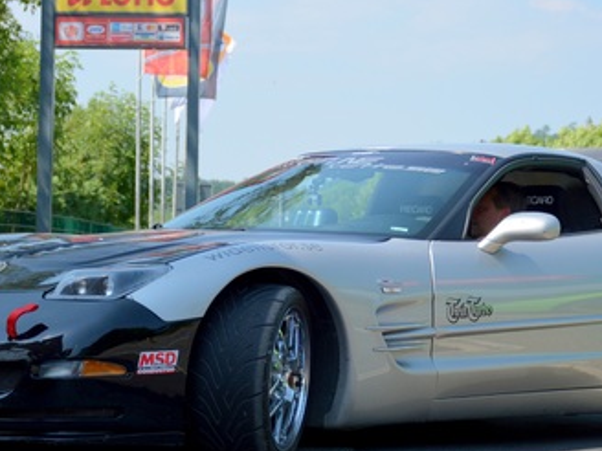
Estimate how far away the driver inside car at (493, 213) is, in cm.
768.0
